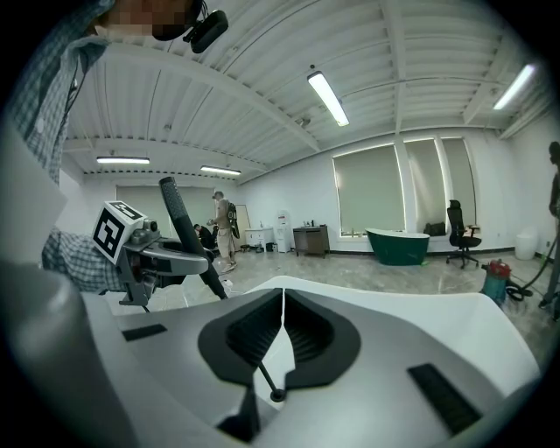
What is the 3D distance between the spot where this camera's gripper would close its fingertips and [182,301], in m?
2.350

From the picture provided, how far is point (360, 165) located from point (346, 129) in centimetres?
94.5

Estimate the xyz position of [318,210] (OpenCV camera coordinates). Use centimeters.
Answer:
(102.7, -31.9, 362.0)

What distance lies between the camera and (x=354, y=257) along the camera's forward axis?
9.430 feet

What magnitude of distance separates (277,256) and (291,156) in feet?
9.801

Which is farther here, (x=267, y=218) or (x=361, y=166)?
(x=267, y=218)

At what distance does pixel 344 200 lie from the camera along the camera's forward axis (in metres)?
3.269

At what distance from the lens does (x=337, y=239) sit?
3.353 meters

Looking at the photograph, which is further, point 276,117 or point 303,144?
point 303,144

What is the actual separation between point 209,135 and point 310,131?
2.197 m

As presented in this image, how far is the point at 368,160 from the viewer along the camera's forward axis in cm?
276.5

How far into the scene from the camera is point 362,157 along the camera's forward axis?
2839mm

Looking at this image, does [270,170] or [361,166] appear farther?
[270,170]

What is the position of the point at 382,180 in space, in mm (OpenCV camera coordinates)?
(2401, -984, 2631)

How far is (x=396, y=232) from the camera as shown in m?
2.256

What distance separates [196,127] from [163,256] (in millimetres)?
2930

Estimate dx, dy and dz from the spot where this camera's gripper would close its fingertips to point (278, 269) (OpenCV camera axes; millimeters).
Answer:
(-74, 974, 2653)

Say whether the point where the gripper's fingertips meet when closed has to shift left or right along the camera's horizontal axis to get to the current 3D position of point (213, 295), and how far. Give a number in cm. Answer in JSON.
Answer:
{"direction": "left", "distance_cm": 105.3}

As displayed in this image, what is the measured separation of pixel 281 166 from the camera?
422.2 cm

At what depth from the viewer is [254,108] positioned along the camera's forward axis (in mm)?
1795

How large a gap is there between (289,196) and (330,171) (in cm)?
146.5

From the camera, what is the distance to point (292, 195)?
406.4cm

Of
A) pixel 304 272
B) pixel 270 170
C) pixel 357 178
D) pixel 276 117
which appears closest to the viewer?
pixel 276 117

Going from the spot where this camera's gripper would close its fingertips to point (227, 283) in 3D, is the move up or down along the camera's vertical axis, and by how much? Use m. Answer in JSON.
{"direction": "down", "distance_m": 1.055}

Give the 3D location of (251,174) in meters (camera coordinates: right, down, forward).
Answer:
(-1.187, -1.818, 4.834)

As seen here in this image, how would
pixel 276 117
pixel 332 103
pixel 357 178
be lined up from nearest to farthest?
1. pixel 332 103
2. pixel 276 117
3. pixel 357 178

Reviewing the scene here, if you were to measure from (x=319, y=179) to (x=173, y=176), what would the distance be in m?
4.780
